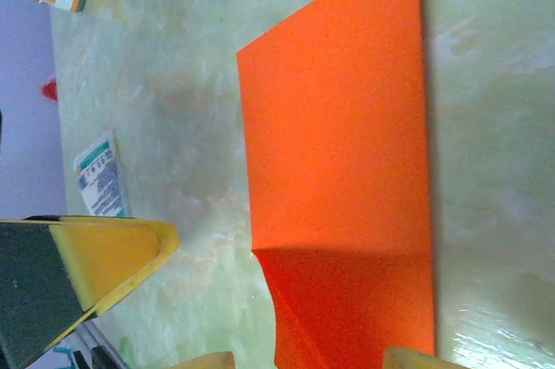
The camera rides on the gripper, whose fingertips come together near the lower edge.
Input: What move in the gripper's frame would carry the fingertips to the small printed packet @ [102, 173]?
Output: 19.4 cm to the left, 2.9 cm down, 26.8 cm forward.
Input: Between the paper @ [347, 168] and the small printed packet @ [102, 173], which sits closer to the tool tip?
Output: The paper.
